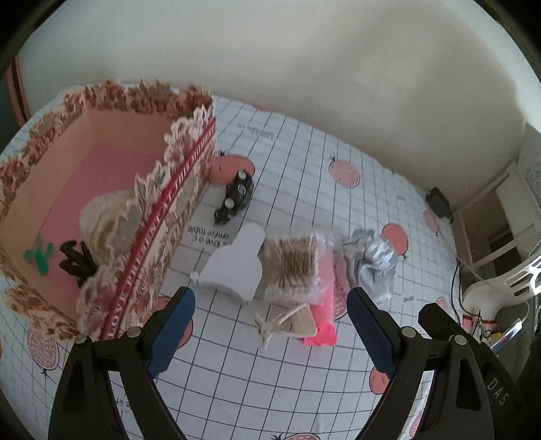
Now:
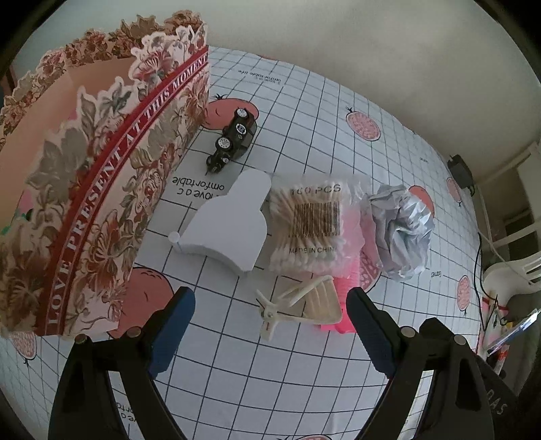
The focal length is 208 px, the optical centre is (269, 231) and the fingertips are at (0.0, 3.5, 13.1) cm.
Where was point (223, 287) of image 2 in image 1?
[229, 313]
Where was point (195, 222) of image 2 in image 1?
[209, 265]
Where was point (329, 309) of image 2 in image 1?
[308, 328]
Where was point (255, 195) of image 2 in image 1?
[252, 245]
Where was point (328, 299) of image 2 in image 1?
[307, 321]
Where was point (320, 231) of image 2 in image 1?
[300, 271]
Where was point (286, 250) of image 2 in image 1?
[276, 286]
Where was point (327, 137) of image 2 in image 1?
[311, 189]
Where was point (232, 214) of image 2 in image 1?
[236, 259]
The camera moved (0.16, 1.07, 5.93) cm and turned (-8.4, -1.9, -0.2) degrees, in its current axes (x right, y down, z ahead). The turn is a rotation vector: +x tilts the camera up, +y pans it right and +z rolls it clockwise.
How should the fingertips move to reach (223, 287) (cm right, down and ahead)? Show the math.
Same point in image 1: (229, 313)
Lens distortion: too large to triangulate
Estimated depth ≈ 16.0 cm
Right of the camera ≈ -3.7 cm
Down from the camera ≈ 4.5 cm
From the fingertips = (right, down, depth) - fingertips = (-3.7, 4.5, 16.0) - (0.0, 3.5, 13.1) = (-3.7, 1.0, 2.9) cm
Between the fingers? no
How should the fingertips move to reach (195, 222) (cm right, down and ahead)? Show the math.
Same point in image 1: (209, 265)
Lens distortion: small
With the camera's turn undone = (209, 265) rotated by (8.4, 1.9, 0.2) degrees = (217, 234)
Shift in x = 217 - 195 = 22 px
Pixels from centre = 217 - 269 = -52 px
Depth = (focal length · move right - pixels from centre · move ahead) / shift = (208 · 0.16 - (-52) · 5.93) / 22 = (33.28 - (-308.36)) / 22 = 341.64 / 22 = 15.5 cm
Right of the camera ≈ -5.8 cm
Down from the camera ≈ -0.7 cm
From the fingertips = (right, down, depth) - fingertips = (-5.8, -0.7, 15.5) - (0.0, 3.5, 13.1) = (-5.8, -4.2, 2.4) cm
Between the fingers? no
